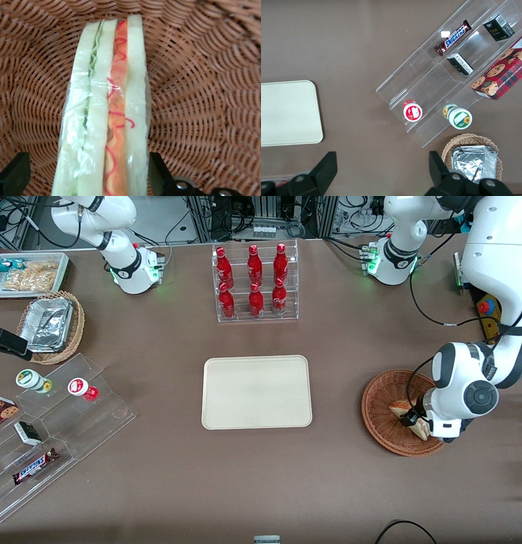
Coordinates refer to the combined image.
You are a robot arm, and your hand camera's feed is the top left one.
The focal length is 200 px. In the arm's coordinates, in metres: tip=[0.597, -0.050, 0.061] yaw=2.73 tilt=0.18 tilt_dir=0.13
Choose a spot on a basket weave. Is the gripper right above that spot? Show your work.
Basket weave: at (0, 93)
Spot straight below the gripper: (101, 129)
Offset right in the image ≈ -0.104 m
Offset up in the image ≈ 0.036 m
Image right, in the arm's axes = (cos(yaw), sin(yaw)) = (cos(2.73), sin(2.73)) = (-0.916, 0.400)
Image up, in the arm's axes = (-sin(yaw), cos(yaw)) = (-0.400, -0.916)
Move = offset right × image right + offset up × image up = -0.104 × (-0.916, 0.400) + 0.036 × (-0.400, -0.916) = (0.081, -0.075) m
Goal = tip + move = (0.597, -0.050) + (0.081, -0.075) = (0.678, -0.125) m
Length of the move = √(0.081² + (-0.075)²) = 0.110 m
Lined up (within 0.02 m)? 0.110 ≥ 0.02, so no
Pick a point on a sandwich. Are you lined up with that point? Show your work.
Sandwich: at (104, 135)
Spot straight below the gripper: (101, 129)
Offset right in the image ≈ 0.017 m
Offset up in the image ≈ 0.039 m (measured in the arm's xy plane; from this camera angle, the point appears below the landing spot)
Image right, in the arm's axes = (cos(yaw), sin(yaw)) = (cos(2.73), sin(2.73)) = (-0.916, 0.400)
Image up, in the arm's axes = (-sin(yaw), cos(yaw)) = (-0.400, -0.916)
Move = offset right × image right + offset up × image up = 0.017 × (-0.916, 0.400) + 0.039 × (-0.400, -0.916) = (-0.031, -0.029) m
Goal = tip + move = (0.597, -0.050) + (-0.031, -0.029) = (0.566, -0.079) m
Length of the move = √((-0.031)² + (-0.029)²) = 0.042 m
Lined up (within 0.02 m)? 0.042 ≥ 0.02, so no
